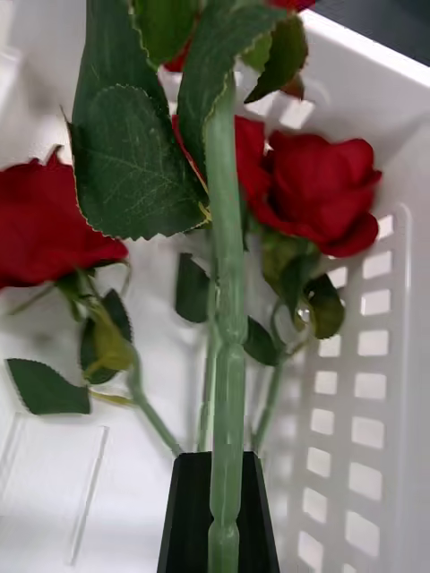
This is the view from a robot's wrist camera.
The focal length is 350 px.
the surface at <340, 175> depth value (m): 0.210
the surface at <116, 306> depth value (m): 0.226
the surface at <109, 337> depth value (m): 0.198
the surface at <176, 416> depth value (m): 0.228
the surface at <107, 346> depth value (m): 0.198
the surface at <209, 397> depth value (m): 0.234
